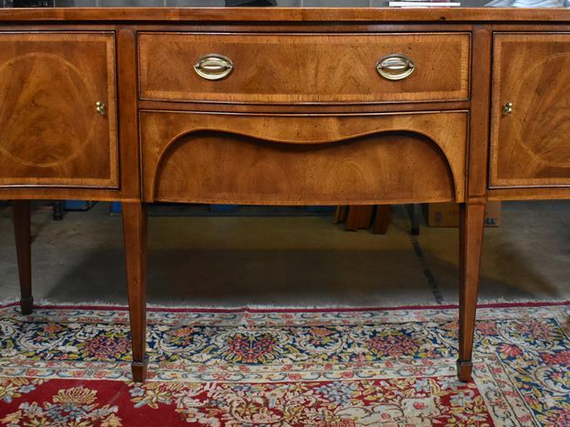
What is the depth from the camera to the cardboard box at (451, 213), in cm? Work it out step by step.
Edges: (424, 216), (501, 214)
Actual size across the view ≈ 32.2 cm
Size in pixels = sqrt((501 - 424)^2 + (216 - 214)^2) = 77 px
Focal length ≈ 850 px
Depth = focal length * actual size / size in pixels = 850 * 32.2 / 77 = 355.5 cm
